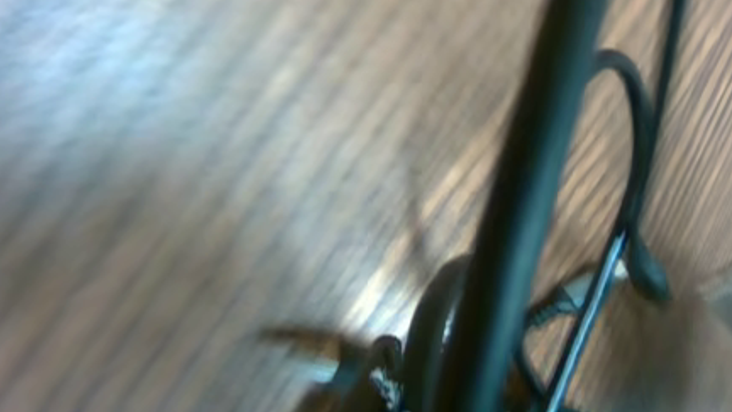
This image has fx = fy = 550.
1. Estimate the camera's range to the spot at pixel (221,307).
6.0 in
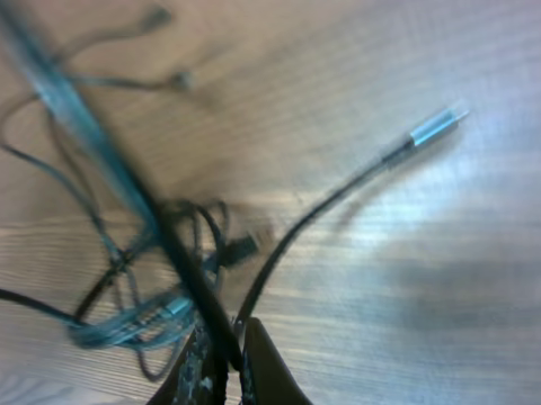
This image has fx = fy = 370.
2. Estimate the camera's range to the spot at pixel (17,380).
14.7 in
